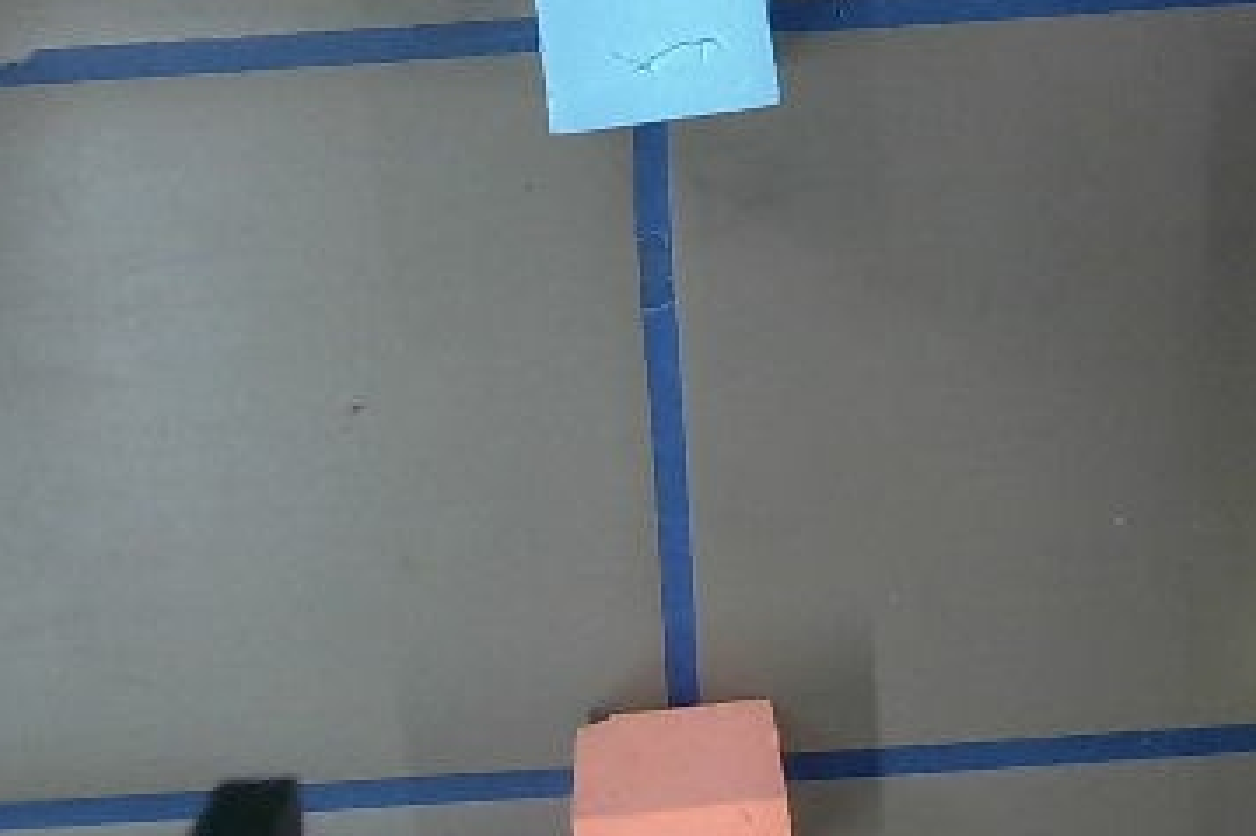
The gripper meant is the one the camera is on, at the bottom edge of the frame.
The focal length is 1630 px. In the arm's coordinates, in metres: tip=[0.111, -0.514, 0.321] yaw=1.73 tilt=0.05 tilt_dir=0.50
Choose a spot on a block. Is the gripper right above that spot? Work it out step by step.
Block: at (680, 788)
Spot straight below the gripper: (698, 253)
Error right in the picture ≈ -0.008 m
Error up in the picture ≈ -0.148 m
Picture right, in the arm's axes = (cos(yaw), sin(yaw)) = (cos(1.73), sin(1.73)) = (-0.159, 0.987)
Picture up, in the arm's axes = (-sin(yaw), cos(yaw)) = (-0.987, -0.159)
Move = error right × picture right + error up × picture up = -0.008 × (-0.159, 0.987) + (-0.148) × (-0.987, -0.159) = (0.147, 0.016) m
Target = tip + move = (0.111, -0.514) + (0.147, 0.016) = (0.258, -0.498) m
Length of the move = √(0.147² + 0.016²) = 0.148 m
Lined up (within 0.02 m)? 0.148 ≥ 0.02, so no
